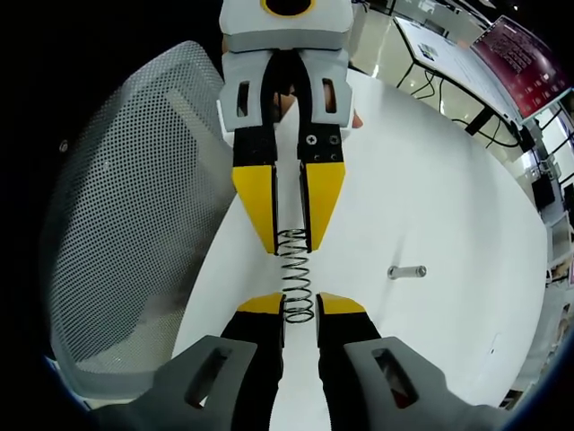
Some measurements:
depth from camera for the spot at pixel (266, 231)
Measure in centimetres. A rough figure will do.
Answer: Roughly 10 cm from the viewpoint.
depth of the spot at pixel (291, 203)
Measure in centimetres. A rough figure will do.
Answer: Close to 22 cm.
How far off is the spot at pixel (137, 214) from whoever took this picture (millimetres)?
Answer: That's 140 mm.
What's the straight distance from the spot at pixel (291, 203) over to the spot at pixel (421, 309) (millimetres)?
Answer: About 216 mm, straight-line.
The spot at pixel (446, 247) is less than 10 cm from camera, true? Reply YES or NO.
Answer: NO
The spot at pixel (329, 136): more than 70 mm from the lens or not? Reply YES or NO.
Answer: YES
